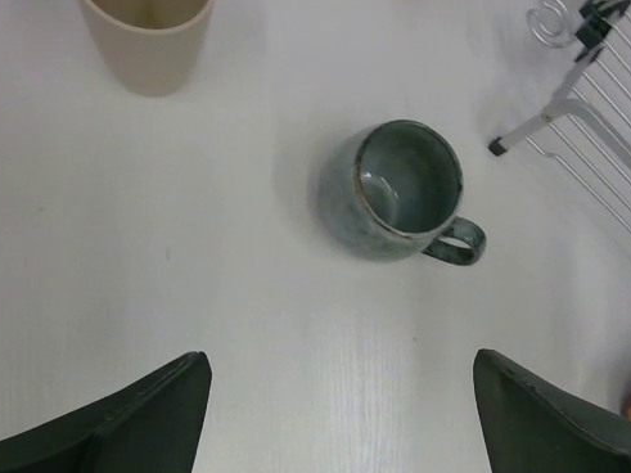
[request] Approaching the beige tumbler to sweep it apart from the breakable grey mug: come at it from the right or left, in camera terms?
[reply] right
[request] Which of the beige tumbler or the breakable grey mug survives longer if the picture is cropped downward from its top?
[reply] the breakable grey mug
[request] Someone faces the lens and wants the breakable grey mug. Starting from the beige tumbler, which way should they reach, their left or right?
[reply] left
